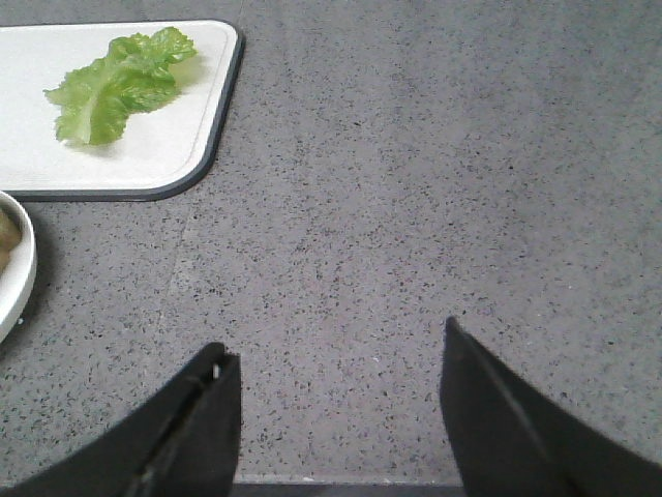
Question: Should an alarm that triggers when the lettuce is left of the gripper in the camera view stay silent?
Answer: no

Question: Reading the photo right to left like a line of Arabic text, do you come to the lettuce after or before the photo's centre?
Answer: after

